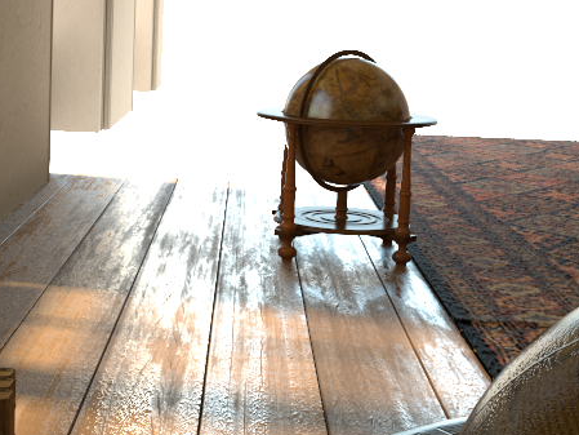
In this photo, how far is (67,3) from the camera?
48.4ft

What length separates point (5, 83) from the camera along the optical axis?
28.5 feet

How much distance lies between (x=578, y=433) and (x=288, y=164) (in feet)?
21.2

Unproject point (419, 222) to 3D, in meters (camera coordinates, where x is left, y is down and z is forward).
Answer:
(-1.06, 0.04, 9.44)

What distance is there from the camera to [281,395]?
5139mm

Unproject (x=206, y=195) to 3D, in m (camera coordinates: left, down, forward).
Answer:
(0.76, -0.20, 10.42)

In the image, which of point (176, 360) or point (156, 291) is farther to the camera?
point (156, 291)

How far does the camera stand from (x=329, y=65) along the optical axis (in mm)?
7909

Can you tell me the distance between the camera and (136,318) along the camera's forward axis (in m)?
6.23

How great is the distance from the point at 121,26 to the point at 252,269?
9.72m

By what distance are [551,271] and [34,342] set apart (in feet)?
12.2

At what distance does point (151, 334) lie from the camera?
5930 millimetres

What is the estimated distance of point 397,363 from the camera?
5694 millimetres

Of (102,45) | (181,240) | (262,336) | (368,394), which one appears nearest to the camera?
(368,394)

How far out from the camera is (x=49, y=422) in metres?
4.62

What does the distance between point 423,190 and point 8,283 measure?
535cm

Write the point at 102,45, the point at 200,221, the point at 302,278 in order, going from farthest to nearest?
the point at 102,45
the point at 200,221
the point at 302,278

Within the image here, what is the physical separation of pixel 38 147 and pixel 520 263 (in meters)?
4.52

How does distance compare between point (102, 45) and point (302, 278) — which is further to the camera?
point (102, 45)

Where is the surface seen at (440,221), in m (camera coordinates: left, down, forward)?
(-1.24, 0.03, 9.55)

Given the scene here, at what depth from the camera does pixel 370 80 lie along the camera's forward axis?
25.6ft

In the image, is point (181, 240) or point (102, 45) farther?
point (102, 45)

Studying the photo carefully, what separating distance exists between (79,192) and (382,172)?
11.0ft
